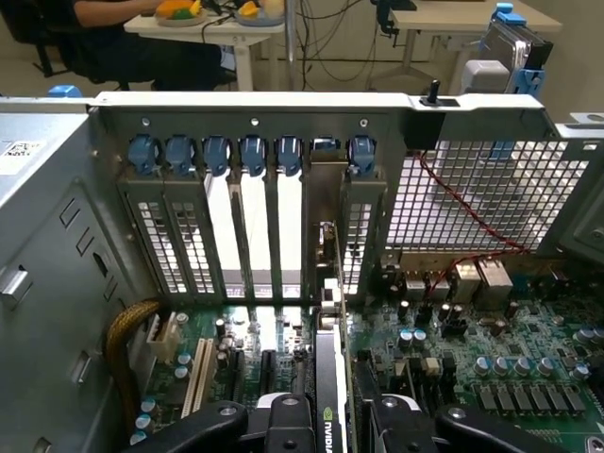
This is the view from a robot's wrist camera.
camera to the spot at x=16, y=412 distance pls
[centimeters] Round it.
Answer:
14 cm
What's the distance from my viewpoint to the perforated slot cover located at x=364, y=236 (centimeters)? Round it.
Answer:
23 cm
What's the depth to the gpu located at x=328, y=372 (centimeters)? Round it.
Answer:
15 cm
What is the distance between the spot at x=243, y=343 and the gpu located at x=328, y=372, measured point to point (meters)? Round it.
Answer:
0.11 m
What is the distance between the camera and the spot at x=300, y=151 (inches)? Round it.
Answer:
8 in
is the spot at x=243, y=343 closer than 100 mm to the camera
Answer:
no
